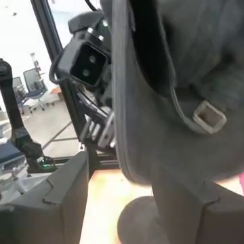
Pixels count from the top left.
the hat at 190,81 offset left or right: right 6.7 cm
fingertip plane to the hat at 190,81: 9.2 cm
